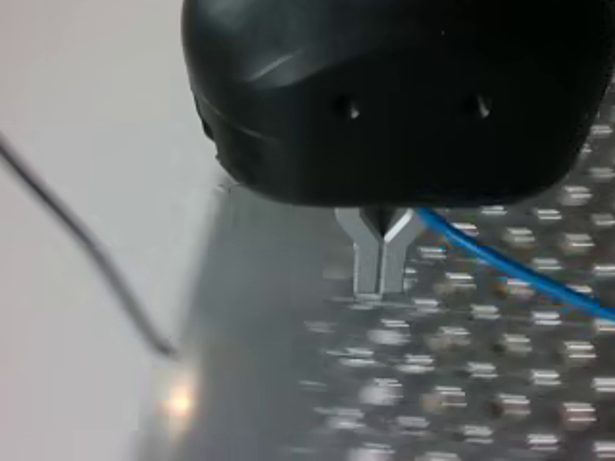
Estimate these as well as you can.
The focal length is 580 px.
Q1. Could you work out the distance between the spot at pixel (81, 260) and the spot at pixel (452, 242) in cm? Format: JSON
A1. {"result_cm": 13.4}

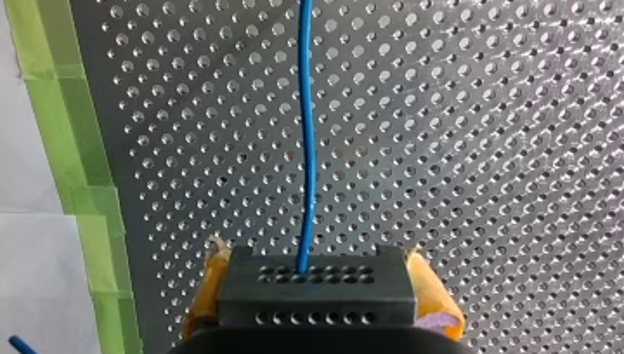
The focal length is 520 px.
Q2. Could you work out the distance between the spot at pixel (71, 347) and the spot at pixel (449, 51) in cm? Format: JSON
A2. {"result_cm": 45.3}

